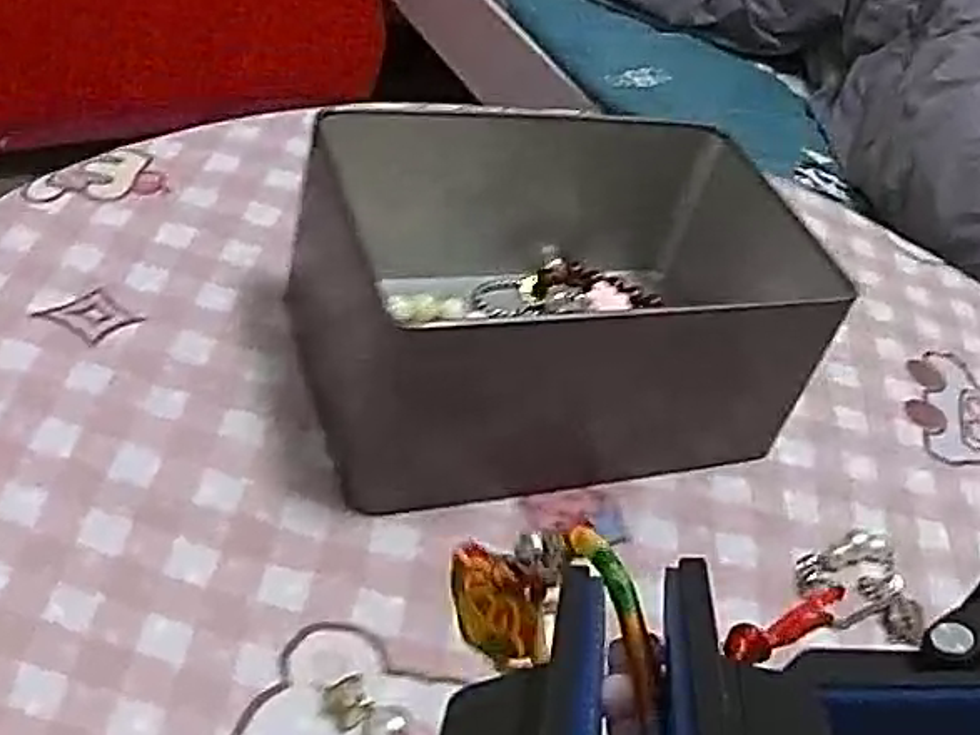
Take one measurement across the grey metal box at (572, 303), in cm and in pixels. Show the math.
True size ≈ 11.6 cm
Edge pixels: (549, 114), (595, 482)
Apparent size = √((595 − 549)² + (482 − 114)²) = 371 px
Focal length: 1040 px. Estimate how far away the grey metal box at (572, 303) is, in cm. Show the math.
Distance from the camera = focal length × true size ÷ apparent size = 1040 × 11.6 ÷ 371 = 32.5 cm
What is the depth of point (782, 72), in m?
1.380
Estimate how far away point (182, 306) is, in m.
0.296
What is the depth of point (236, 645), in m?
0.221
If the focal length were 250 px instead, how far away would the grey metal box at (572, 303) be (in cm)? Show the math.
Distance from the camera = focal length × true size ÷ apparent size = 250 × 11.6 ÷ 371 = 7.8 cm
